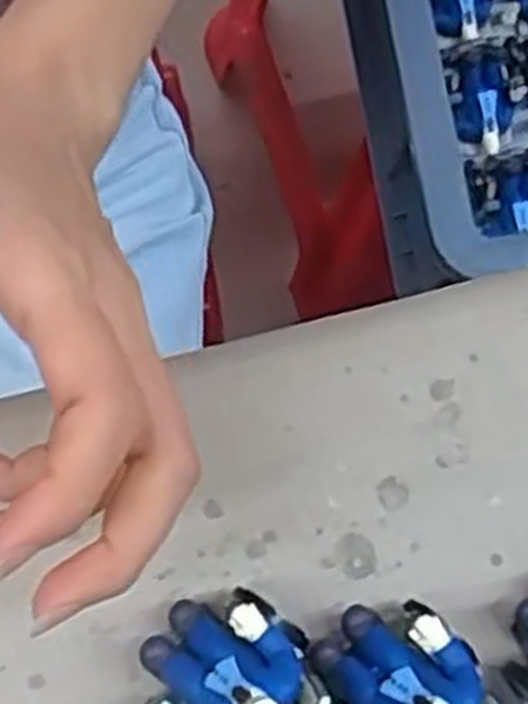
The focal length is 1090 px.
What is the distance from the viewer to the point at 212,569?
13.68 inches

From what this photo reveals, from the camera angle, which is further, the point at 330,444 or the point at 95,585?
the point at 330,444

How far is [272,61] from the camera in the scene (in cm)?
105.6

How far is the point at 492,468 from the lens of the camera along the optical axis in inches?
14.12

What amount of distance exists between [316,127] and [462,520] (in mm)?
699

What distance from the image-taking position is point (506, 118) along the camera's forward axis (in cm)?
62.6

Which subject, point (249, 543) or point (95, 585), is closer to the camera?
point (95, 585)

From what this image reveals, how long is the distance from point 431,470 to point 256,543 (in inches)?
2.44

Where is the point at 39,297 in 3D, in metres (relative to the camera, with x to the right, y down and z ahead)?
(-0.049, -0.012, 0.236)

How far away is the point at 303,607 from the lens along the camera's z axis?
13.68 inches

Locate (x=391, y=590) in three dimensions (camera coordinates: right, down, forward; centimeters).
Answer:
(4.0, 7.6, 34.9)

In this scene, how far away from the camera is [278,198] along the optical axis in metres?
1.07

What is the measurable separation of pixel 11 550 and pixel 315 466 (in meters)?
0.14

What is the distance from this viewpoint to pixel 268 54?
105.6 centimetres

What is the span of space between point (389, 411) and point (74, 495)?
0.16 meters

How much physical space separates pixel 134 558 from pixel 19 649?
0.374ft

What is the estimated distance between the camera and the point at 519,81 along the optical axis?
616 millimetres

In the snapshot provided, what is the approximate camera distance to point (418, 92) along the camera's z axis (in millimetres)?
510

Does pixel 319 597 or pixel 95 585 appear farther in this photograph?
pixel 319 597

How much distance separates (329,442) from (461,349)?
0.06 meters

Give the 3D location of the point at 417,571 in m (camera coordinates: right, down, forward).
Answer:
(0.049, 0.070, 0.351)
